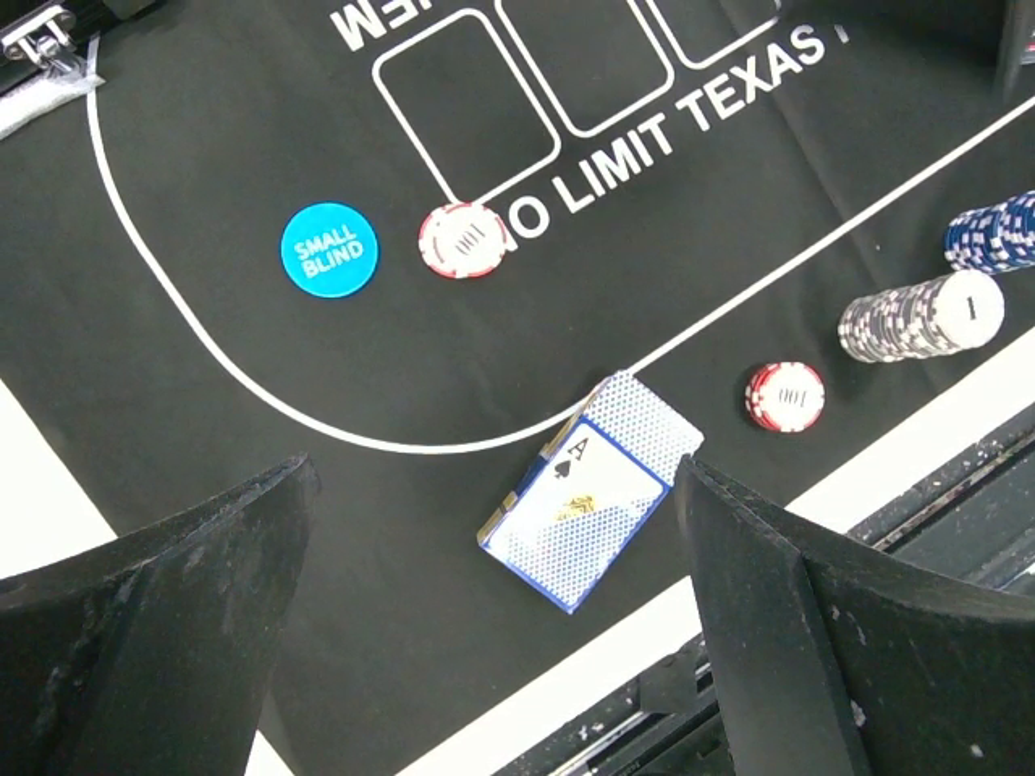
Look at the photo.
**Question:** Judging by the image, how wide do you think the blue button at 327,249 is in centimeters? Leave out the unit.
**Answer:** 5.2

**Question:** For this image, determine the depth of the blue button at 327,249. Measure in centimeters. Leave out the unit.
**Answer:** 33.8

